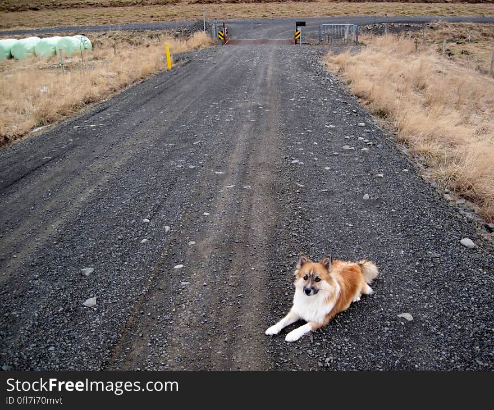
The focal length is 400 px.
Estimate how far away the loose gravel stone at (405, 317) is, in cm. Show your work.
Opposite edges: (398, 314), (412, 320)
Actual size ≈ 16.2 cm
Apparent size = √((412 - 398)² + (320 - 314)²) = 15 px
Distance = focal length × actual size / apparent size = 400 × 16.2 / 15 = 432.0 cm
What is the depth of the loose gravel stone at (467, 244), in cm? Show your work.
Opposite edges: (460, 239), (475, 247)
Actual size ≈ 21.5 cm
Apparent size = √((475 - 460)² + (247 - 239)²) = 17 px
Distance = focal length × actual size / apparent size = 400 × 21.5 / 17 = 505.9 cm
